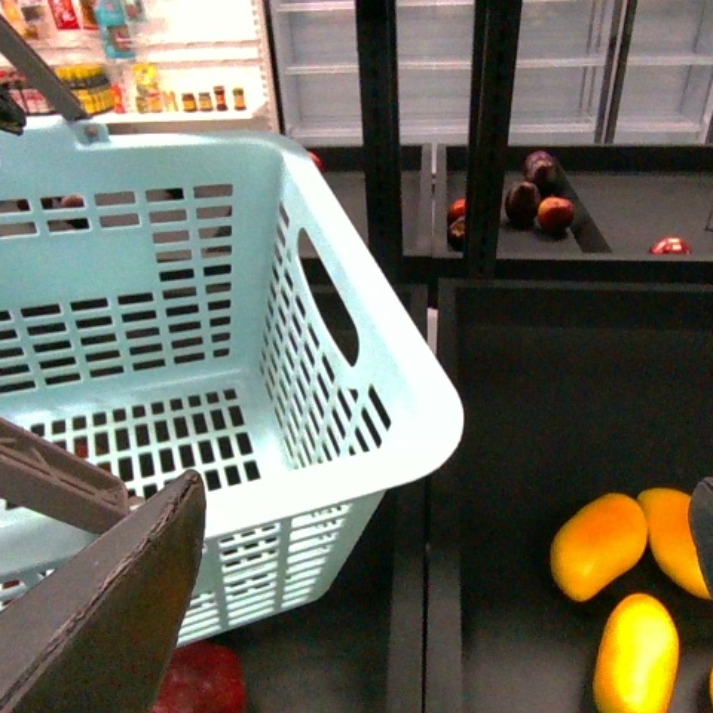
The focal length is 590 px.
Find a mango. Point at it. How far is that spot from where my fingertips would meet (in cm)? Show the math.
Where the fingertips would meet: pixel (445, 496), depth ≈ 10.0 cm
Mango: pixel (636, 654), depth ≈ 43.6 cm
Forward = object depth - fingertip depth = 43.6 - 10.0 = 33.6 cm
Right of the fingertips ≈ 16.9 cm
Down from the fingertips ≈ 19.4 cm
Total distance = √(forward² + right² + down²) = √(33.6² + 16.9² + 19.4²) = 42.3 cm
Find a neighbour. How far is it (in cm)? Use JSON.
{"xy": [599, 541], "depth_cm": 52.9}
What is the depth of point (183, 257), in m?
0.416
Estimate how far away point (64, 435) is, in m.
0.426
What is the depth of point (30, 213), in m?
0.357
